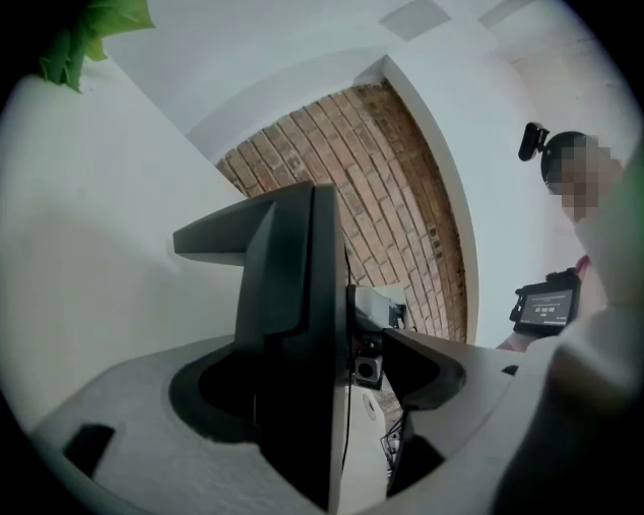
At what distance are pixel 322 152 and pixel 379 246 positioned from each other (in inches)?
17.17

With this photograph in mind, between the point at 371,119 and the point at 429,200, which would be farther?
the point at 429,200

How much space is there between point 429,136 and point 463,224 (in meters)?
0.405

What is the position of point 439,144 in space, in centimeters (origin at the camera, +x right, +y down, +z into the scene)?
(44.6, -42.8, 41.3)

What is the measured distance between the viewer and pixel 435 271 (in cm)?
68.6

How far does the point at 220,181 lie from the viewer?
226mm

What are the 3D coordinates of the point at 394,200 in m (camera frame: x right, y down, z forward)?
(0.299, -0.235, 0.573)

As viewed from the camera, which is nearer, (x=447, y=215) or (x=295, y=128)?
(x=295, y=128)

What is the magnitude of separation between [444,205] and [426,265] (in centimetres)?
30.5

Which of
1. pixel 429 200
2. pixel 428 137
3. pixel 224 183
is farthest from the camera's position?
pixel 429 200

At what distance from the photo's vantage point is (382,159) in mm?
524

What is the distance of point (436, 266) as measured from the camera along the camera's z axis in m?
0.679

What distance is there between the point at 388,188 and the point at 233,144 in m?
0.635

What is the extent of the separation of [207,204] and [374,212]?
0.559 metres

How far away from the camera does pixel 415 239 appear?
2.058 feet

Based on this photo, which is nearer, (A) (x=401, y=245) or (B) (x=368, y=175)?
(B) (x=368, y=175)

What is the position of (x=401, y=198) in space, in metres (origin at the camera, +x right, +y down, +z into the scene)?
(0.334, -0.247, 0.573)

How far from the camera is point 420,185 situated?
0.560m

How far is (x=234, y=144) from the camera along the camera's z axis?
17.94 inches

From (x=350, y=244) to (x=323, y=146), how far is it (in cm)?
39.5

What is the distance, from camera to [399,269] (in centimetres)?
66.2

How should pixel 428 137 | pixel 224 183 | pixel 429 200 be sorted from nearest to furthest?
pixel 224 183
pixel 428 137
pixel 429 200

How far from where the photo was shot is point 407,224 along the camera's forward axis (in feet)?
1.990
